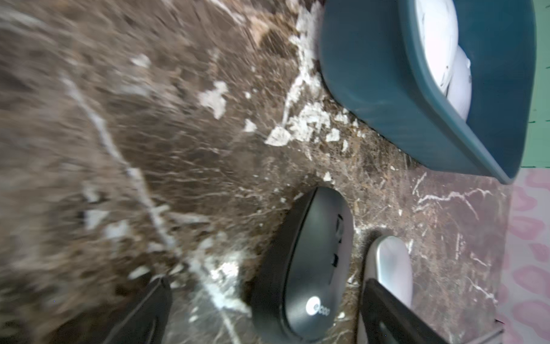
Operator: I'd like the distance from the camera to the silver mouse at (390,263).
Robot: The silver mouse at (390,263) lies at roughly 18.3 centimetres from the camera.
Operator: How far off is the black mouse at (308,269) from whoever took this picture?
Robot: Seen from the camera, the black mouse at (308,269) lies at a depth of 11.9 centimetres.
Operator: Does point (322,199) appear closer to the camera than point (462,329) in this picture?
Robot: Yep.
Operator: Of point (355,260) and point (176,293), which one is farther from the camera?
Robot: For point (176,293) versus point (355,260), the deeper object is point (355,260).
